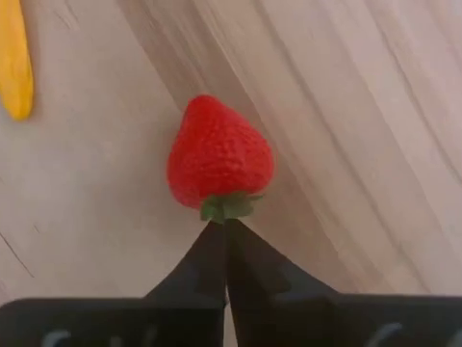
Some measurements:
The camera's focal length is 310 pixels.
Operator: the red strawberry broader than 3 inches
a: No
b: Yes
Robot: a
